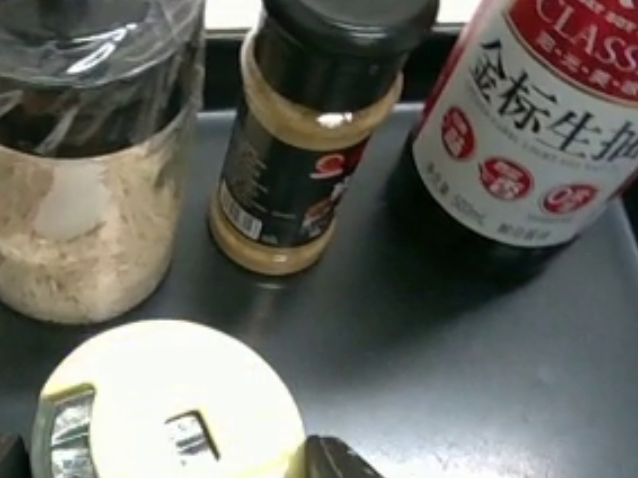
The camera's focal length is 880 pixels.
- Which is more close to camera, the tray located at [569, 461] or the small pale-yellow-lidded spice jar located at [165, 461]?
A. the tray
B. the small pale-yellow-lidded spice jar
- B
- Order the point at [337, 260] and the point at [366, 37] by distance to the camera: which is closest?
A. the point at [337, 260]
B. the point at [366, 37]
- B
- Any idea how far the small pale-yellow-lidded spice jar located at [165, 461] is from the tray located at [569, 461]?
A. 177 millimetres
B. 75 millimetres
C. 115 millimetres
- A
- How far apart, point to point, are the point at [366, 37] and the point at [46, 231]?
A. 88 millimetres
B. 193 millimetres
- A
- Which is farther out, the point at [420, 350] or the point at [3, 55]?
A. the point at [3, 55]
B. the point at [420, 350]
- B
